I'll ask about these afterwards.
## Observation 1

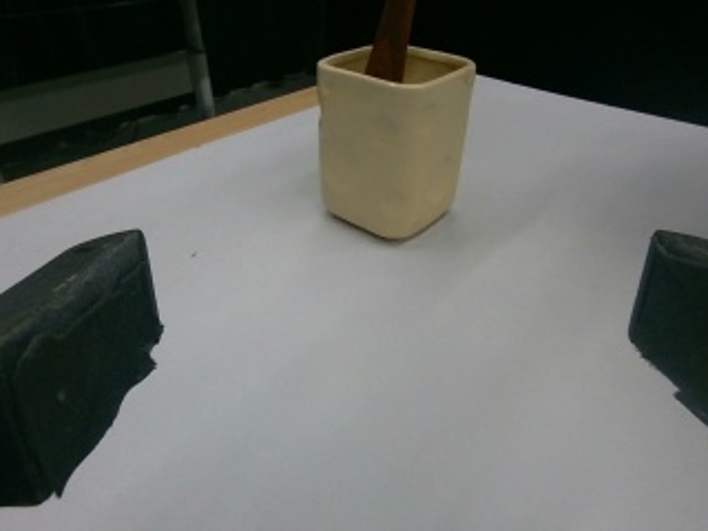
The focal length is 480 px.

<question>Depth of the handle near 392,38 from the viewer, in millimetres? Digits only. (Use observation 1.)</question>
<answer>307</answer>
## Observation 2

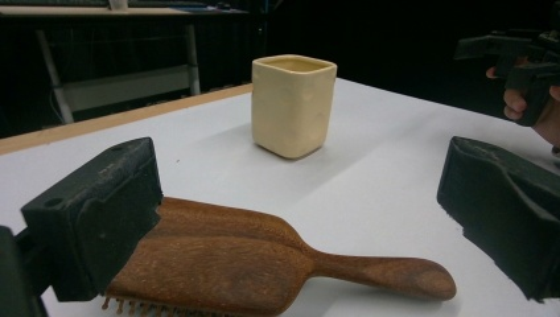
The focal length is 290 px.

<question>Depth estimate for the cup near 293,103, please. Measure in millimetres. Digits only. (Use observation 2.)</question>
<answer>318</answer>
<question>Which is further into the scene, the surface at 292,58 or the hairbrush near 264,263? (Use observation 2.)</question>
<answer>surface at 292,58</answer>
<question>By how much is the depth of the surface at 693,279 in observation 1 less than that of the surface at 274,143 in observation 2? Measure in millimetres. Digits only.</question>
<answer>284</answer>
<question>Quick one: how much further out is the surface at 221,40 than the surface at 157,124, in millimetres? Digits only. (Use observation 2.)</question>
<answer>1860</answer>
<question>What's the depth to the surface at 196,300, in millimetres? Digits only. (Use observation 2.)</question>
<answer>160</answer>
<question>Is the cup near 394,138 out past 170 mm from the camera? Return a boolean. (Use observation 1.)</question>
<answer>true</answer>
